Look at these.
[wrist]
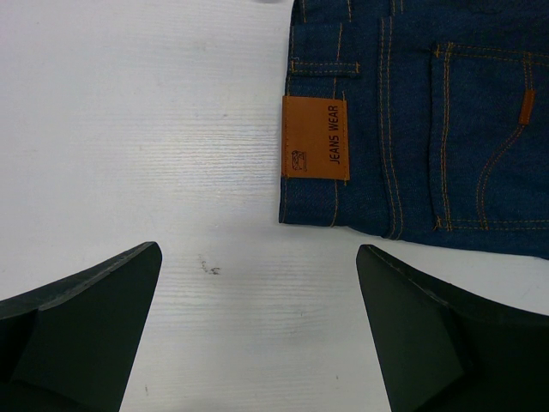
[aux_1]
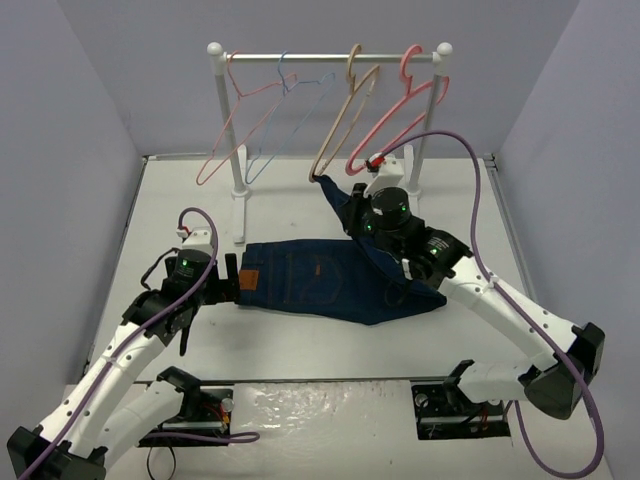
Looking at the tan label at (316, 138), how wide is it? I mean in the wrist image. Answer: About 54 millimeters, judging by the image.
